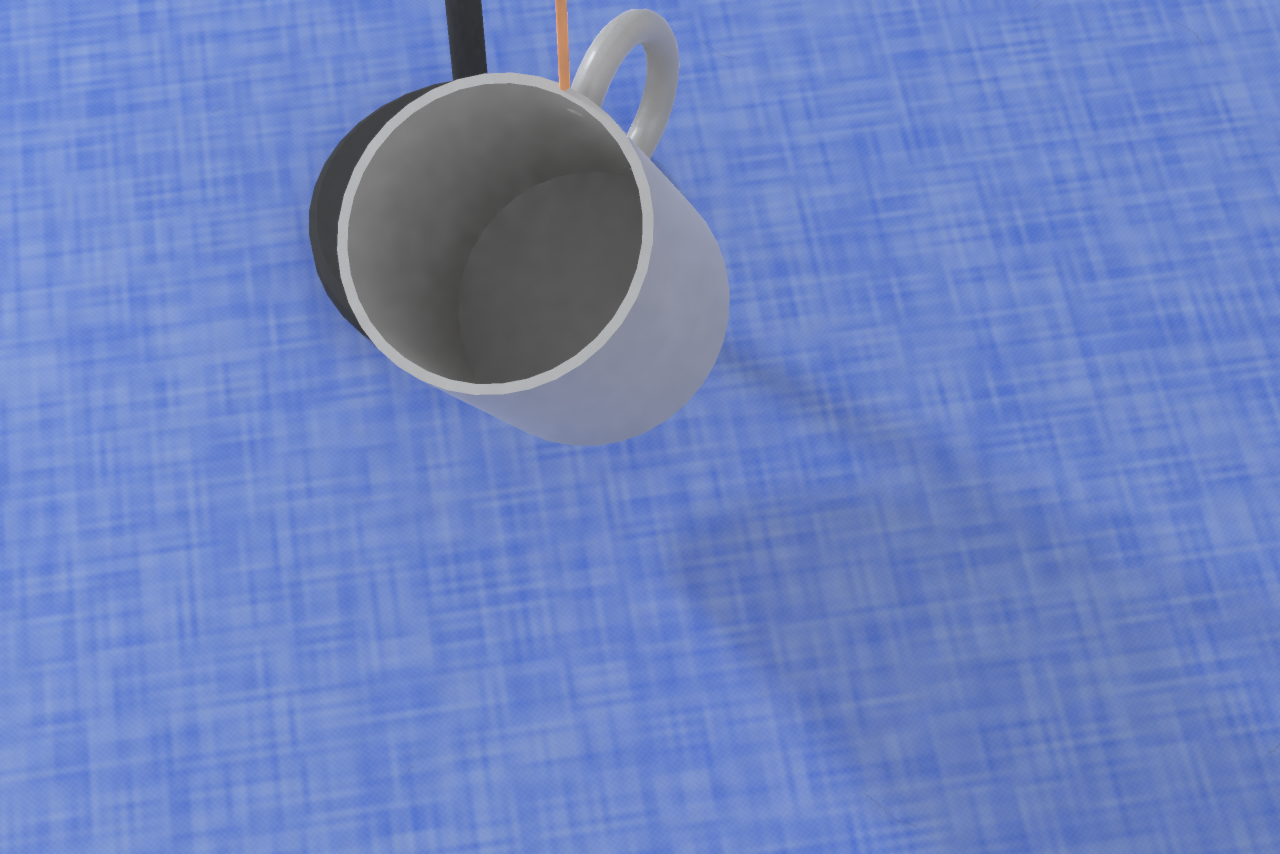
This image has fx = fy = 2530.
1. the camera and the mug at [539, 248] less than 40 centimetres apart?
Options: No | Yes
No
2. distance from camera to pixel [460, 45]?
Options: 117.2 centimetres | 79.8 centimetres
79.8 centimetres
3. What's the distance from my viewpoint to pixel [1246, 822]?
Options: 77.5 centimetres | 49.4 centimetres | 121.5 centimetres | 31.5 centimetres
77.5 centimetres
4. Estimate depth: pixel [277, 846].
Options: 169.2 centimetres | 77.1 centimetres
77.1 centimetres
